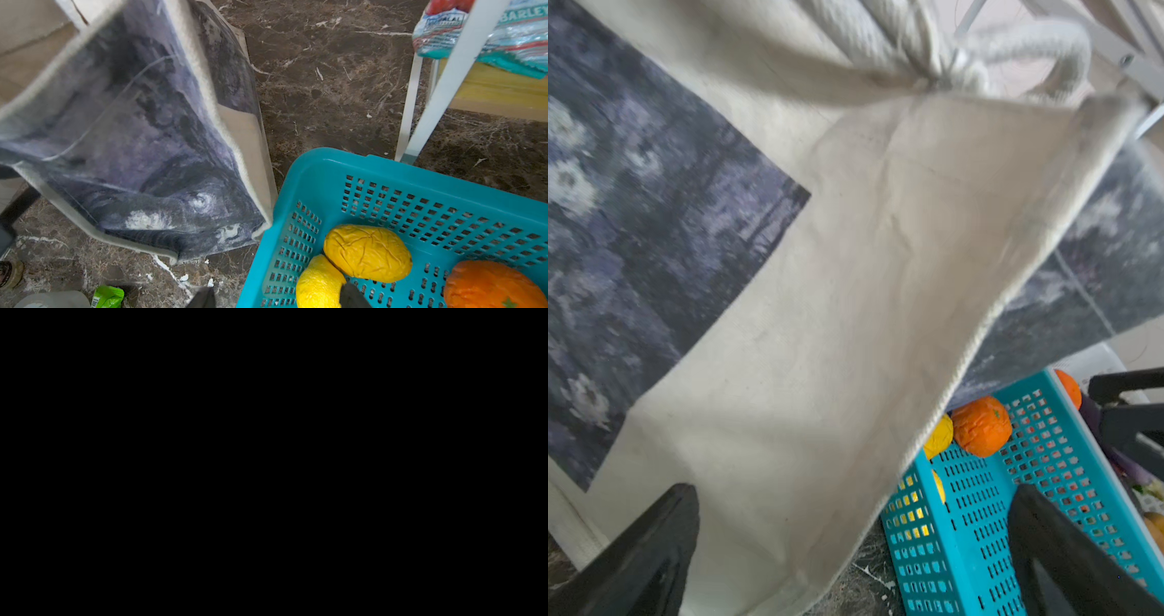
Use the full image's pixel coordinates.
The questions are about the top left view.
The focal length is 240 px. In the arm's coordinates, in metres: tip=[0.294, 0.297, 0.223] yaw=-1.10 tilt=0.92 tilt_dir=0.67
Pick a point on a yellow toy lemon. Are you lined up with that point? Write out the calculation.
Yellow toy lemon: pixel (318, 290)
Where the gripper would land if it went straight down: (317, 285)
Error right in the picture: about 0.000 m
Error up in the picture: about -0.004 m
Picture right, in the arm's axes = (cos(yaw), sin(yaw)) = (cos(-1.10), sin(-1.10)) = (0.454, -0.891)
Picture up, in the arm's axes = (-sin(yaw), cos(yaw)) = (0.891, 0.454)
Move = error right * picture right + error up * picture up = 0.000 * (0.454, -0.891) + (-0.004) * (0.891, 0.454) = (-0.004, -0.002) m
New position = tip + move = (0.294, 0.297) + (-0.004, -0.002) = (0.290, 0.295) m
Length of the move = sqrt((-0.004)^2 + (-0.002)^2) = 0.004 m
Lined up (within 0.02 m)? 0.004 < 0.02, so yes
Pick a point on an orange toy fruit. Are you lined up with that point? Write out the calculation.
Orange toy fruit: pixel (497, 306)
Where the gripper would land if it went straight down: (317, 285)
Error right in the picture: about 0.144 m
Error up in the picture: about -0.014 m
Picture right, in the arm's axes = (cos(yaw), sin(yaw)) = (cos(-1.10), sin(-1.10)) = (0.454, -0.891)
Picture up, in the arm's axes = (-sin(yaw), cos(yaw)) = (0.891, 0.454)
Move = error right * picture right + error up * picture up = 0.144 * (0.454, -0.891) + (-0.014) * (0.891, 0.454) = (0.053, -0.135) m
New position = tip + move = (0.294, 0.297) + (0.053, -0.135) = (0.347, 0.162) m
Length of the move = sqrt(0.053^2 + (-0.135)^2) = 0.145 m
Lined up (within 0.02 m)? 0.145 >= 0.02, so no
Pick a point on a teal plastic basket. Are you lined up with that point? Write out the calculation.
Teal plastic basket: pixel (419, 177)
Where the gripper would land if it went straight down: (317, 285)
Error right in the picture: about 0.093 m
Error up in the picture: about 0.075 m
Picture right, in the arm's axes = (cos(yaw), sin(yaw)) = (cos(-1.10), sin(-1.10)) = (0.454, -0.891)
Picture up, in the arm's axes = (-sin(yaw), cos(yaw)) = (0.891, 0.454)
Move = error right * picture right + error up * picture up = 0.093 * (0.454, -0.891) + 0.075 * (0.891, 0.454) = (0.109, -0.049) m
New position = tip + move = (0.294, 0.297) + (0.109, -0.049) = (0.403, 0.248) m
Length of the move = sqrt(0.109^2 + (-0.049)^2) = 0.120 m
Lined up (within 0.02 m)? 0.120 >= 0.02, so no
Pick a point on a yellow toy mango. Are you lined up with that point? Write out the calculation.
Yellow toy mango: pixel (366, 252)
Where the gripper would land if it went straight down: (317, 285)
Error right in the picture: about 0.049 m
Error up in the picture: about 0.026 m
Picture right, in the arm's axes = (cos(yaw), sin(yaw)) = (cos(-1.10), sin(-1.10)) = (0.454, -0.891)
Picture up, in the arm's axes = (-sin(yaw), cos(yaw)) = (0.891, 0.454)
Move = error right * picture right + error up * picture up = 0.049 * (0.454, -0.891) + 0.026 * (0.891, 0.454) = (0.045, -0.032) m
New position = tip + move = (0.294, 0.297) + (0.045, -0.032) = (0.339, 0.265) m
Length of the move = sqrt(0.045^2 + (-0.032)^2) = 0.055 m
Lined up (within 0.02 m)? 0.055 >= 0.02, so no
